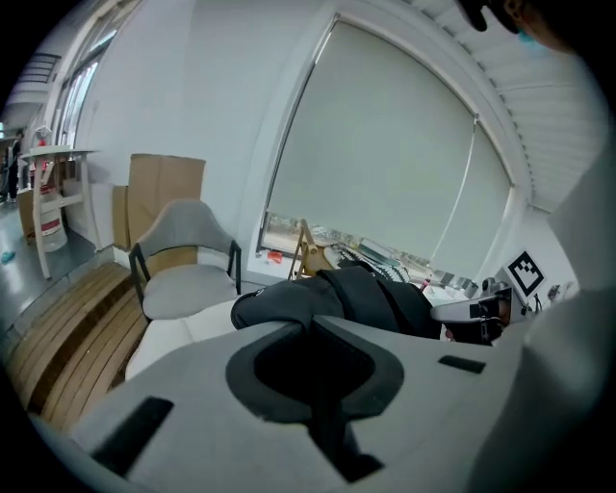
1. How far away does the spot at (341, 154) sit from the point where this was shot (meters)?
0.894 meters
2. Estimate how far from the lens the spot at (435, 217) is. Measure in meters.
1.151 meters
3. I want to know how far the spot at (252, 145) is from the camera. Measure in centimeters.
65.5 centimeters
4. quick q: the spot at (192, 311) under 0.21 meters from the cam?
No
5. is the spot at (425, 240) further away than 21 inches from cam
Yes
